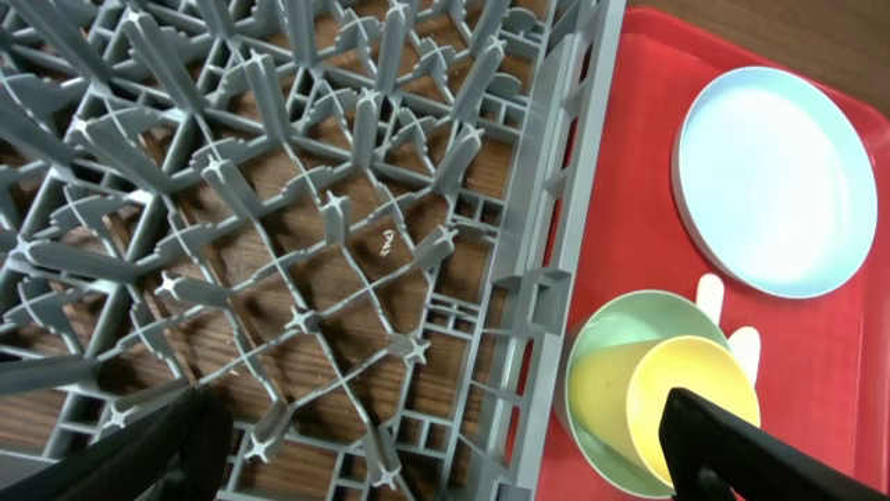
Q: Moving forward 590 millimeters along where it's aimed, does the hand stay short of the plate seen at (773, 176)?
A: no
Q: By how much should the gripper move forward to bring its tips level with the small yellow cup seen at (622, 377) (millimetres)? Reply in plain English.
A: Counting only the direction the gripper points, the small yellow cup is ahead of the jaw tips by 106 millimeters.
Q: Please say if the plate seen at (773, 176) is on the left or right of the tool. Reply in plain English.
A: The plate seen at (773, 176) is positioned to the gripper's right.
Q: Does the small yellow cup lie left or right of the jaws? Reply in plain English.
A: To grasp the small yellow cup, the jaws have to slide right.
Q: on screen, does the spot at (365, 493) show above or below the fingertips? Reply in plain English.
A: In the picture, the spot at (365, 493) is below the fingertips.
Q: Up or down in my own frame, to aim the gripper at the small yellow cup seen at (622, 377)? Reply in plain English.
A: In the tool frame, the vertical direction toward the small yellow cup seen at (622, 377) is down.
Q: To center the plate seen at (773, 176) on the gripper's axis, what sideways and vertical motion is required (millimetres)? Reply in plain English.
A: In the gripper frame, pointing the fingers straight at the plate seen at (773, 176) calls for a shift of 268 millimeters right and 33 millimeters down.
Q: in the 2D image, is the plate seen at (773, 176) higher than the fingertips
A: Yes.
